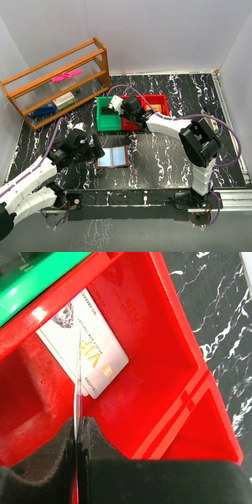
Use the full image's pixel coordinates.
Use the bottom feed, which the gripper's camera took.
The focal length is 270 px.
point (x=75, y=442) distance from lens:
11.2 centimetres
the red bin at (x=160, y=342) distance from point (x=96, y=302):
6.4 centimetres
camera-to-point (x=191, y=350) distance:
19.8 centimetres
depth reading for the red bin at (x=160, y=342):
20.9 centimetres
